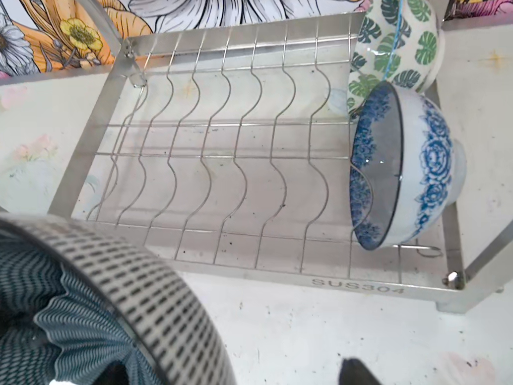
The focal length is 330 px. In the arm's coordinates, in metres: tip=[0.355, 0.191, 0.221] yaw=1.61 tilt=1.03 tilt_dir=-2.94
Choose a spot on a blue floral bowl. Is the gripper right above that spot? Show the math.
Blue floral bowl: pixel (410, 165)
Going straight down, the gripper lands at: (229, 379)
Offset right in the image ≈ 0.090 m
Offset up in the image ≈ 0.108 m
Image right, in the arm's axes = (cos(yaw), sin(yaw)) = (cos(1.61), sin(1.61)) = (-0.039, 0.999)
Image up, in the arm's axes = (-sin(yaw), cos(yaw)) = (-0.999, -0.039)
Move = offset right × image right + offset up × image up = 0.090 × (-0.039, 0.999) + 0.108 × (-0.999, -0.039) = (-0.111, 0.086) m
Target = tip + move = (0.355, 0.191) + (-0.111, 0.086) = (0.244, 0.277) m
Length of the move = √((-0.111)² + 0.086²) = 0.140 m
Lined up (within 0.02 m)? 0.140 ≥ 0.02, so no
